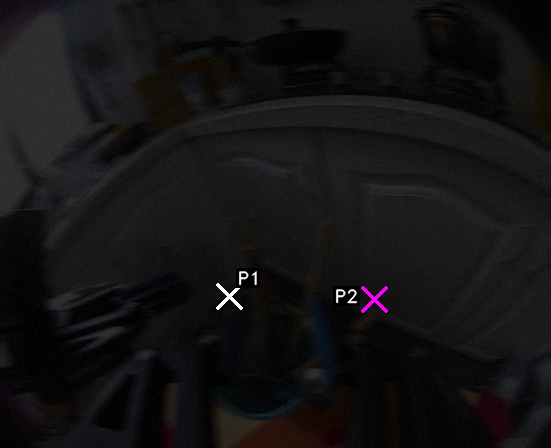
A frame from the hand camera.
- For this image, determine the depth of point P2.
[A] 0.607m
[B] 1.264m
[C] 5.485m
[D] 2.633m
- [A] 0.607m
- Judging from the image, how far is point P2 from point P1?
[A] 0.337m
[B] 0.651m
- [B] 0.651m
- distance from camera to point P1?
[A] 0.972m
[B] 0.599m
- [A] 0.972m
